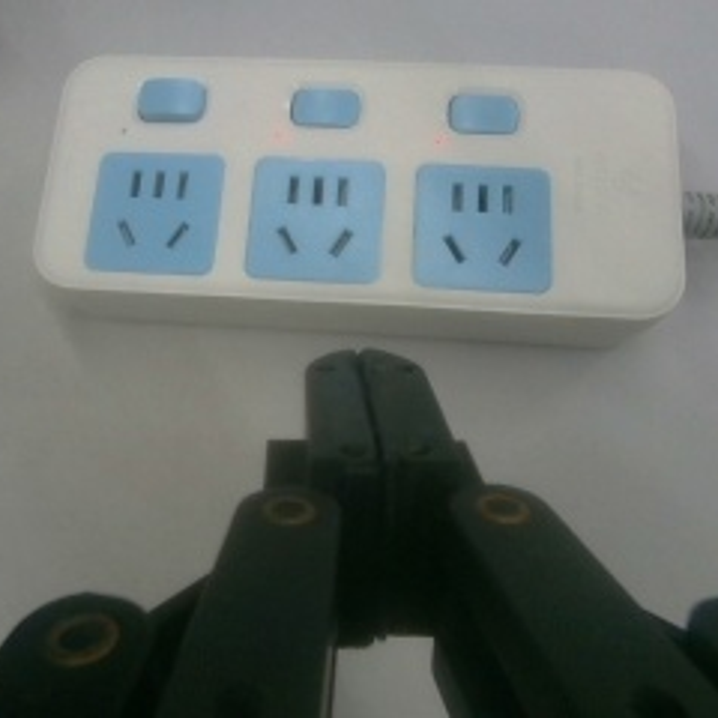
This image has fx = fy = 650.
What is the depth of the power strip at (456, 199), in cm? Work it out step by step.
True size ~ 16.3 cm
Endpoints: (49, 176), (680, 213)
Size in the image = sqrt((680 - 49)**2 + (213 - 176)**2) = 632 px
Depth = focal length * true size / size in the image = 650 * 16.3 / 632 = 16.8 cm
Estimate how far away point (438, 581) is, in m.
0.077
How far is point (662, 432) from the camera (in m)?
0.179
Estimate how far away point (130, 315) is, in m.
0.187
